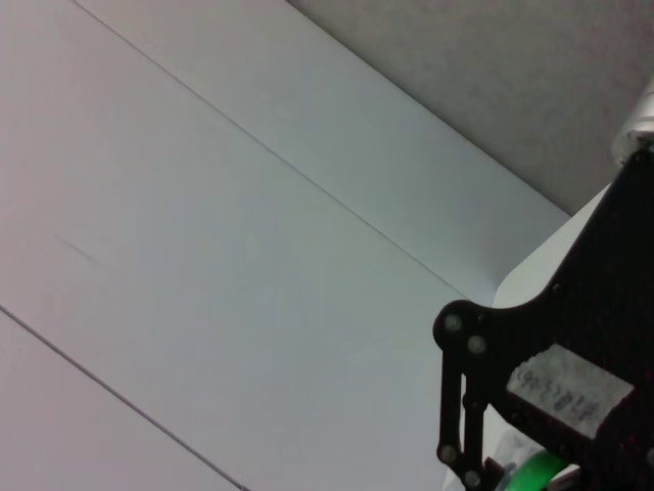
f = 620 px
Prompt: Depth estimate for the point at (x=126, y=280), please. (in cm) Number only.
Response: 51.3

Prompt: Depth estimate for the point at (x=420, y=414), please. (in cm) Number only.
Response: 58.5

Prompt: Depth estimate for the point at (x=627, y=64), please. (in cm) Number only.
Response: 70.2

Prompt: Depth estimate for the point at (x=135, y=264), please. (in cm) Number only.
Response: 52.5

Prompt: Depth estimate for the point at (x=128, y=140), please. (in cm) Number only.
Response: 59.2

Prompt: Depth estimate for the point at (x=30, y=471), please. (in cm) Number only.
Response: 40.5

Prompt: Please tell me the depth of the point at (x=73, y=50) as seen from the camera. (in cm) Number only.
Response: 62.5

